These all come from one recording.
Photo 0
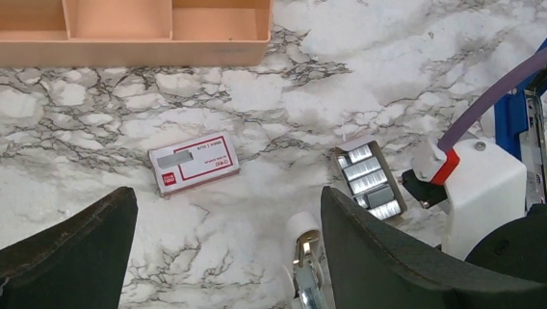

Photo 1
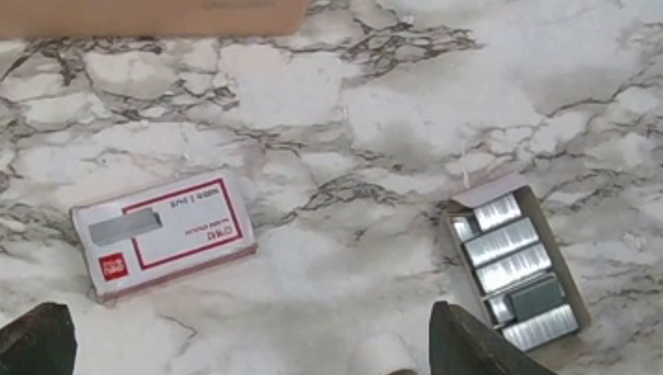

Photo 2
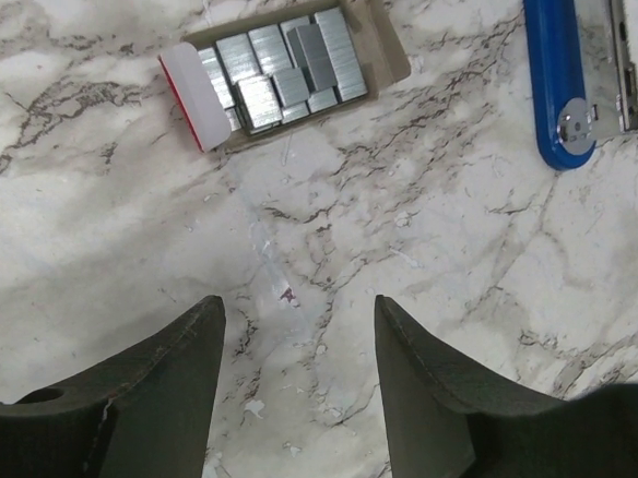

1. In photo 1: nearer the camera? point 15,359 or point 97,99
Point 15,359 is closer.
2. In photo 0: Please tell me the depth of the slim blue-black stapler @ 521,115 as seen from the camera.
Approximately 40.5 cm.
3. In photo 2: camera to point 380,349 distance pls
The depth is 12.9 cm.
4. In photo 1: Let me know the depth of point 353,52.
I'd say 37.9 cm.
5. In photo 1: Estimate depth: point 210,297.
Depth: 33.2 cm.
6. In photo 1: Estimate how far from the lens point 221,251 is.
That's 32.3 cm.
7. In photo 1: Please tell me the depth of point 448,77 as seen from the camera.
Its depth is about 38.5 cm.
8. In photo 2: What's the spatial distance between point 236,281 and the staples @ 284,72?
About 8.0 cm, straight-line.
